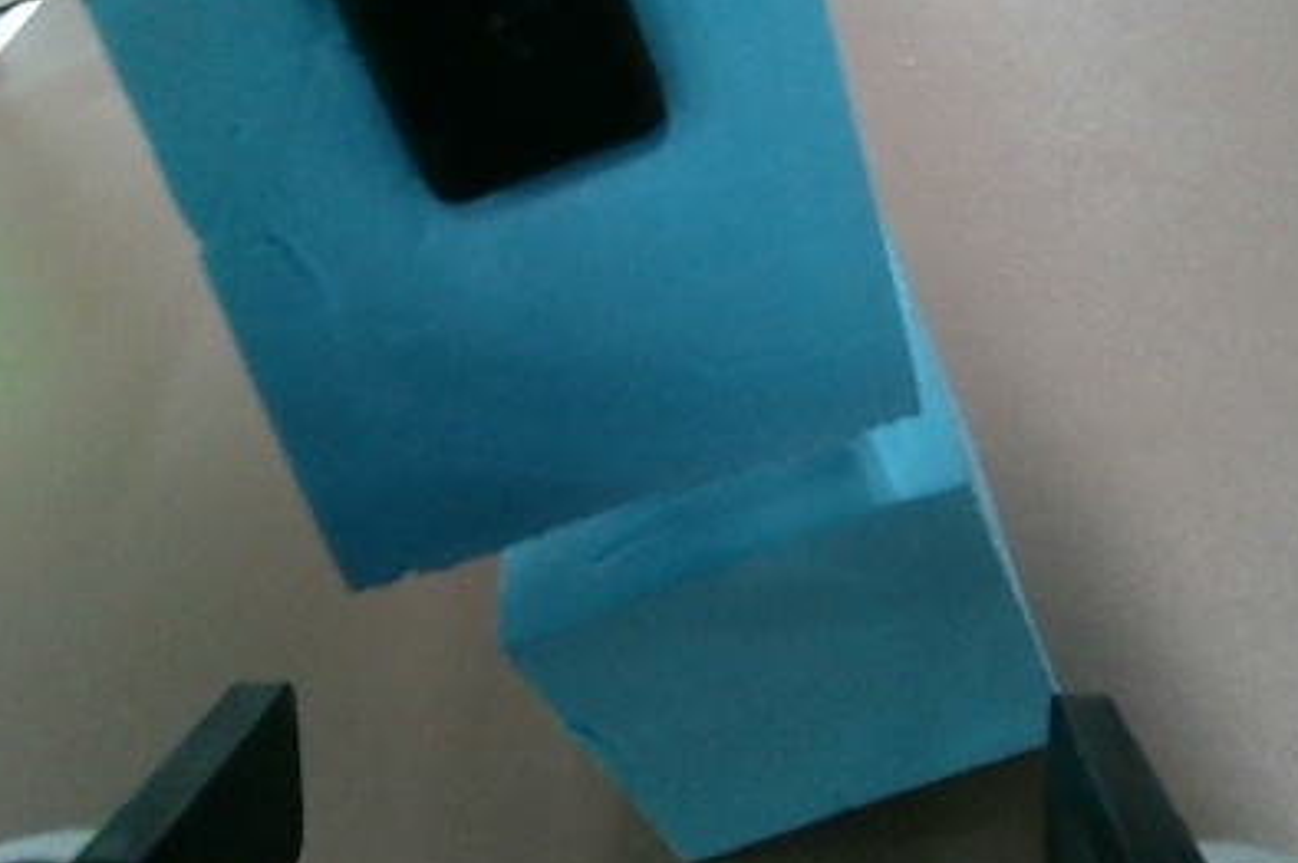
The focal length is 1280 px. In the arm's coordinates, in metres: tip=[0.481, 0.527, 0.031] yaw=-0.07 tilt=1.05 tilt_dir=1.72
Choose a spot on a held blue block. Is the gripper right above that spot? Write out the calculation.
Held blue block: at (571, 337)
Where the gripper would land: (685, 719)
Error right in the image ≈ 0.013 m, ignoring height (the point only appears left of the landing spot because of the viewpoint)
Error up in the image ≈ 0.006 m
Image right, in the arm's axes = (cos(yaw), sin(yaw)) = (cos(-0.07), sin(-0.07)) = (0.998, -0.070)
Image up, in the arm's axes = (-sin(yaw), cos(yaw)) = (0.070, 0.998)
Move = error right * image right + error up * image up = 0.013 * (0.998, -0.070) + 0.006 * (0.070, 0.998) = (0.013, 0.005) m
Target = tip + move = (0.481, 0.527) + (0.013, 0.005) = (0.494, 0.532) m
Distance to move = sqrt(0.013^2 + 0.005^2) = 0.014 m
Lined up (within 0.02 m)? 0.014 < 0.02, so yes
